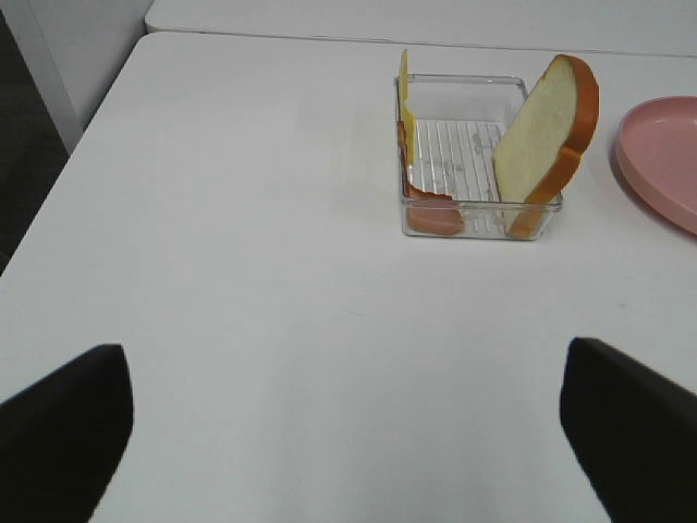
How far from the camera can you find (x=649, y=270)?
18.13 inches

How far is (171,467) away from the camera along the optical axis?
1.112 feet

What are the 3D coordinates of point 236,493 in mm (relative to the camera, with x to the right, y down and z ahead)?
(-67, 156, 330)

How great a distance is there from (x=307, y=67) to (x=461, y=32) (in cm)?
21.9

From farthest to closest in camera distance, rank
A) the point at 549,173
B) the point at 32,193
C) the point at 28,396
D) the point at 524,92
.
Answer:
the point at 32,193 > the point at 524,92 > the point at 549,173 > the point at 28,396

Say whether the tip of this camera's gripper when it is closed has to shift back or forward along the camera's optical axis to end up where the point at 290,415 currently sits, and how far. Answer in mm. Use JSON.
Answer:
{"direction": "forward", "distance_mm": 243}

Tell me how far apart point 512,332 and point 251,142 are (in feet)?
1.03

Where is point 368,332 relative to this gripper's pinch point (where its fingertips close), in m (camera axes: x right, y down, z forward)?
(0.017, 0.041, 0.288)

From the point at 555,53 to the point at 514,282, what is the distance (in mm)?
384

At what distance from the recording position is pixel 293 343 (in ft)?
1.31

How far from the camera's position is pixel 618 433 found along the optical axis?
101 mm

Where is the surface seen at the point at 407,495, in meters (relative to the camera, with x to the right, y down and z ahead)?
(0.037, 0.158, 0.332)

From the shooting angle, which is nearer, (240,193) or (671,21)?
(240,193)

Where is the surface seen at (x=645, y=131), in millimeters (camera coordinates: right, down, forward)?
(314, -111, 570)

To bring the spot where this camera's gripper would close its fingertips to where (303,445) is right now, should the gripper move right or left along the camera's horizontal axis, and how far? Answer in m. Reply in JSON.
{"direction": "left", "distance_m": 0.028}

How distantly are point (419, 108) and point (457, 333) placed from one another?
275 millimetres

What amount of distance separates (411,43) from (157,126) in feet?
1.10

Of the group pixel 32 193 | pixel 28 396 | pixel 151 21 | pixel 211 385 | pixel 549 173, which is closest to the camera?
pixel 28 396

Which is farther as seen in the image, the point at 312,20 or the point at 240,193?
the point at 312,20

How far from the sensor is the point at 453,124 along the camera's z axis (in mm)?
586

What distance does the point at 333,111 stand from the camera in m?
0.59

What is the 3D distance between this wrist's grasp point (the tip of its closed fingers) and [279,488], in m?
0.25

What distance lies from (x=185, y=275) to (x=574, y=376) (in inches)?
14.52

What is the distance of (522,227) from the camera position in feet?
1.51

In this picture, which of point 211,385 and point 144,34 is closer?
point 211,385

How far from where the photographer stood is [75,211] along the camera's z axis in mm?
480

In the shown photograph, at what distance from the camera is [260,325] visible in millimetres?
410
